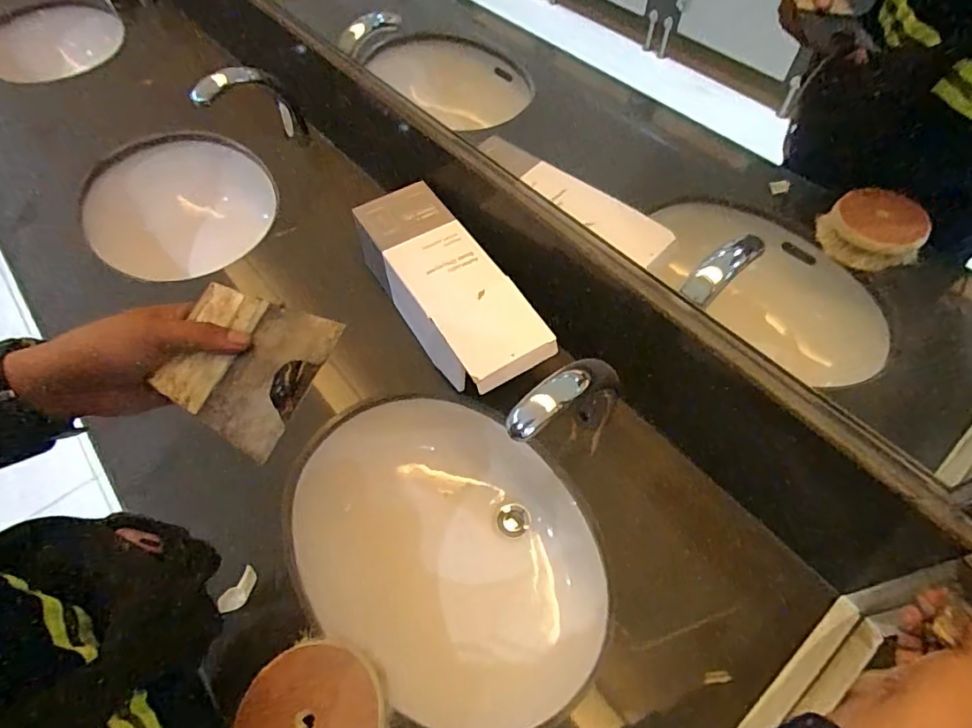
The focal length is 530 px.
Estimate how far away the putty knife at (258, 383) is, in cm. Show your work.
Edges: (325, 317), (243, 454)
Real span across the view ≈ 11.3 cm
Span in pixels = √((325 - 243)² + (454 - 317)²) = 160 px
Depth = focal length · real span / span in pixels = 530 · 11.3 / 160 = 37.4 cm
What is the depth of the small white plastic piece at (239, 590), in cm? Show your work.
Edges: (256, 572), (221, 614)
Real span across the view ≈ 6.1 cm
Span in pixels = √((256 - 221)² + (614 - 572)²) = 55 px
Depth = focal length · real span / span in pixels = 530 · 6.1 / 55 = 58.8 cm
